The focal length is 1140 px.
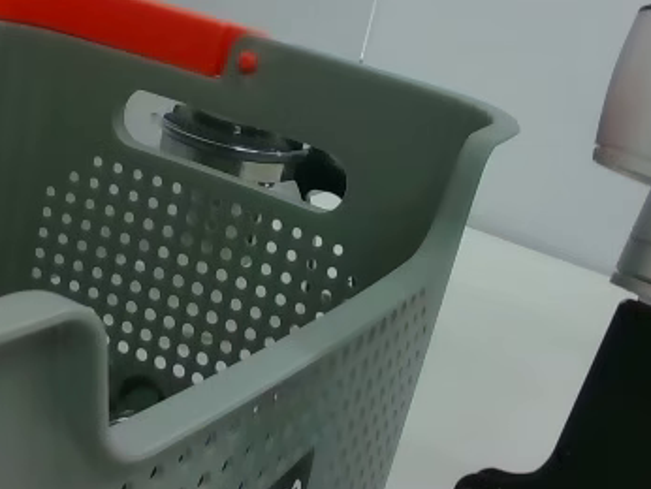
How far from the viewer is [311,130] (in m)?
0.463

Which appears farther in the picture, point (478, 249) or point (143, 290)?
point (478, 249)

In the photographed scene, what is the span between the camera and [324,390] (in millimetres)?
304

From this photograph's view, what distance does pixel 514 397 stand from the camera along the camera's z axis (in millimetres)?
664

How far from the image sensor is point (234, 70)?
1.555 ft

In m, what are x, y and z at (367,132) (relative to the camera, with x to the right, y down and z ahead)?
(0.017, -0.044, 0.452)

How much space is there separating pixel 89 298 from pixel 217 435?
0.280 metres

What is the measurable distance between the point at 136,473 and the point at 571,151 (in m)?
0.758

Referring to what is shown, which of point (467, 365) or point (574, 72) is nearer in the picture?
point (467, 365)

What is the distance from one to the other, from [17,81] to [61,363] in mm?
341

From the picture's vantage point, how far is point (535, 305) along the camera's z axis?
82.6 centimetres

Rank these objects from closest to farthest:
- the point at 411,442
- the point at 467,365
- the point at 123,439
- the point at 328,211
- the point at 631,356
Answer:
the point at 123,439
the point at 631,356
the point at 328,211
the point at 411,442
the point at 467,365

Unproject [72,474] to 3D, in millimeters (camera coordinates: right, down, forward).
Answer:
(-45, 41, 204)

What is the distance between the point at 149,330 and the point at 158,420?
294mm

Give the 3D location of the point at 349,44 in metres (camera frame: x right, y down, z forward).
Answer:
(0.019, -0.167, 0.956)

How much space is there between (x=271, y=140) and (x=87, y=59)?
6.04 inches

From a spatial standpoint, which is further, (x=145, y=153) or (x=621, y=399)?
(x=145, y=153)

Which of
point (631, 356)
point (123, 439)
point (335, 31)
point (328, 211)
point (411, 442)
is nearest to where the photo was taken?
point (123, 439)

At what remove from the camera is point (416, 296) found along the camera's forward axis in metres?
0.365

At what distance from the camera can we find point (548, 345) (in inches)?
29.72

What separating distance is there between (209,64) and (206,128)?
13.9cm

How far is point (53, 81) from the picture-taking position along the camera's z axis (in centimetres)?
49.8

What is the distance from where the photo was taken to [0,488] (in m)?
0.187
